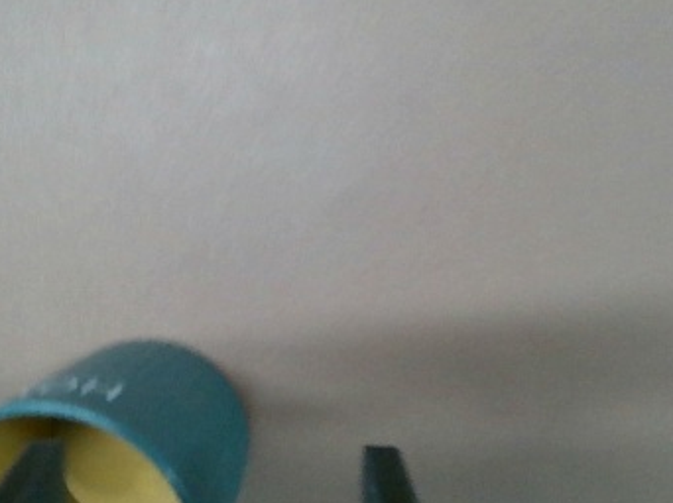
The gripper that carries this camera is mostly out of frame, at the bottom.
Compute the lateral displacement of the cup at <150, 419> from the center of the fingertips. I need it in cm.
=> 2.1 centimetres to the left.
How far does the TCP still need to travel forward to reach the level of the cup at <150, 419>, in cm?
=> 4.6 centimetres along the approach axis.
